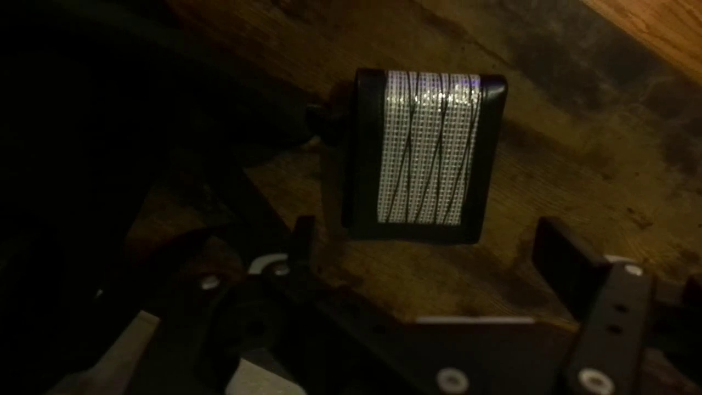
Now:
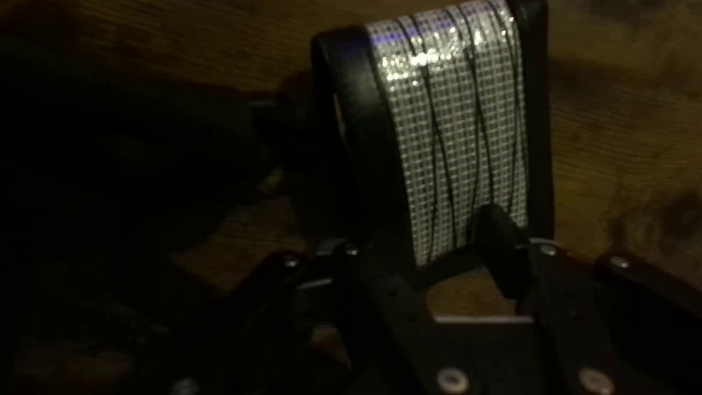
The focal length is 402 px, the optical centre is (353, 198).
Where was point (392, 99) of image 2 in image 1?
[387, 118]
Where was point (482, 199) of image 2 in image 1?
[430, 196]
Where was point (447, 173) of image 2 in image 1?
[409, 171]
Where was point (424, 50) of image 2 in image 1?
[416, 96]
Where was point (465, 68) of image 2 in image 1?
[438, 113]
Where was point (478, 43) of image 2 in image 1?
[451, 101]
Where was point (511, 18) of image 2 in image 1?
[479, 92]
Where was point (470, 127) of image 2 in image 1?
[432, 149]
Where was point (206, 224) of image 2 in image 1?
[266, 154]
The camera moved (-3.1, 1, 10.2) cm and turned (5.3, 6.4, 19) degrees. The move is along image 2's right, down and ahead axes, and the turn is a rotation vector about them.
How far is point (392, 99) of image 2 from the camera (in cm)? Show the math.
Same point in image 1: (387, 118)
Lens distortion: small
With the camera's turn undone = (387, 118) rotated by (-5.3, -6.4, -19) degrees = (321, 156)
Parallax in x = 321 − 392 = -71 px
Pixels from centre = 321 − 353 = -32 px
Depth = (focal length × move right − pixels from centre × move ahead) ÷ parallax = (402 × (-3.1) − (-32) × 10.2) ÷ (-71) = (-1246.2 − (-326.4)) ÷ (-71) = -919.8 ÷ (-71) = 13.0 cm
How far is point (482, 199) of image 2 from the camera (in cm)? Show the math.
Same point in image 1: (430, 196)
Lens distortion: small
With the camera's turn undone = (430, 196) rotated by (-5.3, -6.4, -19) degrees = (386, 215)
Parallax in x = 386 − 482 = -96 px
Pixels from centre = 386 − 353 = 33 px
Depth = (focal length × move right − pixels from centre × move ahead) ÷ parallax = (402 × (-3.1) − 33 × 10.2) ÷ (-96) = (-1246.2 − 336.6) ÷ (-96) = -1582.8 ÷ (-96) = 16.5 cm
